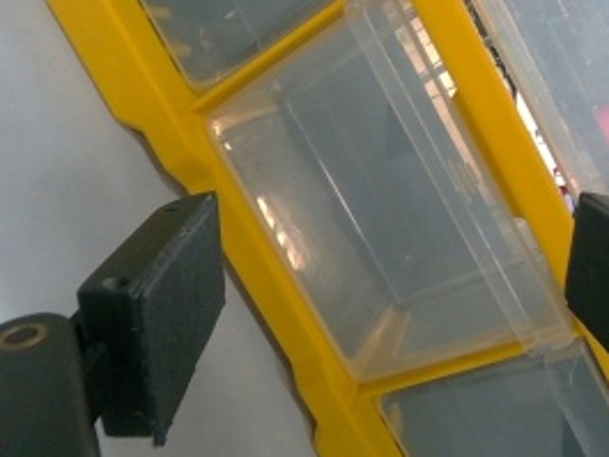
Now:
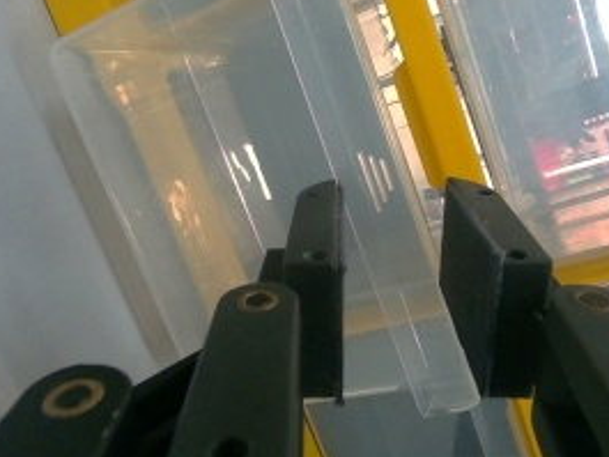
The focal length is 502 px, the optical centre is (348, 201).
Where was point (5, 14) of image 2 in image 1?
[62, 109]
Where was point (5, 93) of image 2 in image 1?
[73, 185]
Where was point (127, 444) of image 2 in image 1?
on the gripper
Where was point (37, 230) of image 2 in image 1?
hidden
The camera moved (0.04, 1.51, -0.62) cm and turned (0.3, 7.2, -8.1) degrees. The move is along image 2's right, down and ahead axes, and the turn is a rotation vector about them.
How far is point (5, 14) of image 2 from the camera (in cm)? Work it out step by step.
Same point in image 1: (62, 109)
Lens distortion: small
Without the rotation = (62, 109) rotated by (-0.3, -7.2, 8.1) degrees = (-10, 57)
Shift in y = 57 - 14 = 43 px
Pixels from centre = 57 - 201 = -144 px
Depth = (focal length * move down - pixels from centre * move ahead) / shift = (502 * 1.51 - (-144) * (-0.62)) / 43 = (758.02 - 89.28) / 43 = 668.74 / 43 = 15.6 cm
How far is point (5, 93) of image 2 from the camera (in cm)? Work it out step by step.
Same point in image 1: (73, 185)
Lens distortion: small
Without the rotation = (73, 185) rotated by (-0.3, -7.2, 8.1) degrees = (-10, 140)
Shift in y = 140 - 93 = 47 px
Pixels from centre = 140 - 201 = -61 px
Depth = (focal length * move down - pixels from centre * move ahead) / shift = (502 * 1.51 - (-61) * (-0.62)) / 47 = (758.02 - 37.82) / 47 = 720.2 / 47 = 15.3 cm
